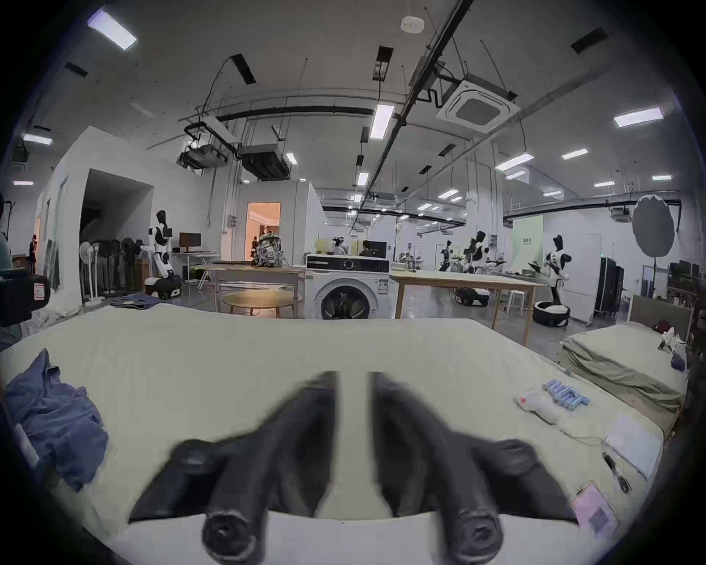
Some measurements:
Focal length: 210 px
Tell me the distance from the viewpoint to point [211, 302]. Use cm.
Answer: 294.5 cm
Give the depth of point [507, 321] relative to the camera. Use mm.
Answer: 2823 mm
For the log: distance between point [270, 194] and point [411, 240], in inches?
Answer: 210.6 in
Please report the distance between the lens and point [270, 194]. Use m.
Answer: 5.878 m
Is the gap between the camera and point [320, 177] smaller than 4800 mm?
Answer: No
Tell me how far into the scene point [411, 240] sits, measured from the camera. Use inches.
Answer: 306.8 in
